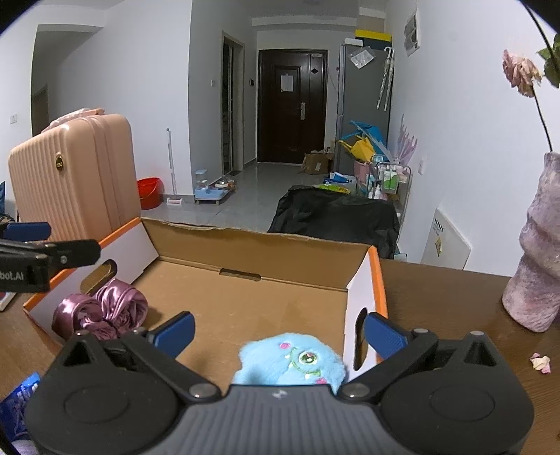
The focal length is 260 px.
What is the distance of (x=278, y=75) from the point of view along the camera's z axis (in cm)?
366.7

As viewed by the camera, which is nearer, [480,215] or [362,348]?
[362,348]

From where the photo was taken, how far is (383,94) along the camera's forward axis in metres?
2.145

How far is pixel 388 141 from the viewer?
2275 mm

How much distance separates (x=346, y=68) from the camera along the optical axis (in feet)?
6.846

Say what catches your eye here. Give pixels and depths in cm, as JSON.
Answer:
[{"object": "blue plush toy", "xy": [292, 362], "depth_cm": 18.6}, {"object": "open cardboard box", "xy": [245, 305], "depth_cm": 30.0}, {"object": "dark wooden worktop", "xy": [438, 298], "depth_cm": 30.7}, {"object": "purple satin cloth", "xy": [102, 310], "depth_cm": 20.3}]

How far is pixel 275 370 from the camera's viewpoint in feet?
0.595

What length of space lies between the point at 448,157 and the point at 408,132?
807 millimetres

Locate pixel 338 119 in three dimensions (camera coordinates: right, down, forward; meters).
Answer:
(0.590, -1.370, 2.386)

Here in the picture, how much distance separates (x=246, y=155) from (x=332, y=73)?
2029 mm

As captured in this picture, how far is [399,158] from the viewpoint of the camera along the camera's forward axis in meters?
1.883

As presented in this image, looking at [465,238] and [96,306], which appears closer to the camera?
[96,306]

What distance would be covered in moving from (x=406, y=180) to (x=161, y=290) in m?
1.706

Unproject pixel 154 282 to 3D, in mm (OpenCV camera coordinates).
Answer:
(-171, 41, 324)

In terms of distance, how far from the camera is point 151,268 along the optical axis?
0.351m

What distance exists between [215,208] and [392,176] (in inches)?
70.40

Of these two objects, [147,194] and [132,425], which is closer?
[132,425]

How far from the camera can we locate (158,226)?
1.123 feet
